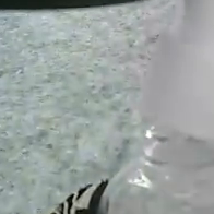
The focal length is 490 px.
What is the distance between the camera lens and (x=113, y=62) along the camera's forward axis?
1.228ft

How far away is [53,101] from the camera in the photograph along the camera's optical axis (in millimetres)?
351

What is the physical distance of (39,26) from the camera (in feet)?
1.37

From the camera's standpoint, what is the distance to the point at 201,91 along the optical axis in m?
0.10

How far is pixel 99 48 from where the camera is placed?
0.39 meters

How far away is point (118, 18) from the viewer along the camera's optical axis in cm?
41.4

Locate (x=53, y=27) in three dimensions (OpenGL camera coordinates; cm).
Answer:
(-4.2, 6.4, -41.5)

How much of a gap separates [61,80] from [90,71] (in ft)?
0.07

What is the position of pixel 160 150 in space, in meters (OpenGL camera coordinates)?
(0.012, -0.010, -0.109)

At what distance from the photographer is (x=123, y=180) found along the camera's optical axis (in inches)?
4.70

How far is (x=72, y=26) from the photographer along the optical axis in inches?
16.24

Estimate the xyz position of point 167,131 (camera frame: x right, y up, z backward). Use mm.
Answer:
(13, -5, -106)

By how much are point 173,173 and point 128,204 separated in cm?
1.4

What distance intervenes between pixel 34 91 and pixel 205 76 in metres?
0.27

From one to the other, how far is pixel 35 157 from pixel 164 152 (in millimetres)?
216

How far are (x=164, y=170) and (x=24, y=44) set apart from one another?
30.9 centimetres

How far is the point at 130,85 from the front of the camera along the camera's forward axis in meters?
0.35

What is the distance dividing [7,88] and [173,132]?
0.28 m
